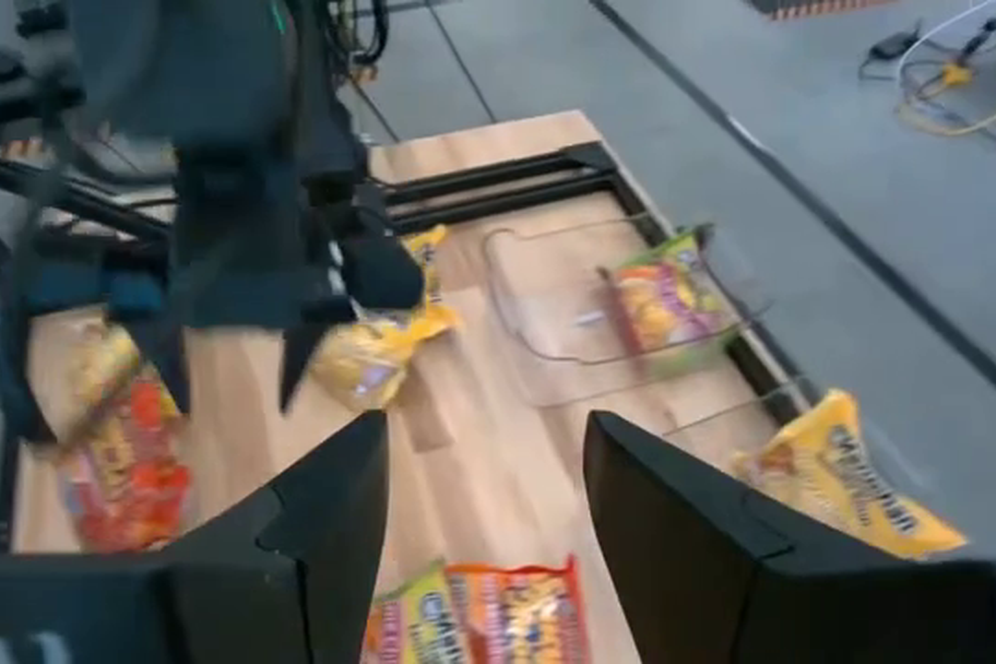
| the orange packet near (519, 605) in-plane end effector correction | 55 millimetres to the right, then 305 millimetres down |
| gripper approach distance the orange packet near (519, 605) | 263 millimetres |
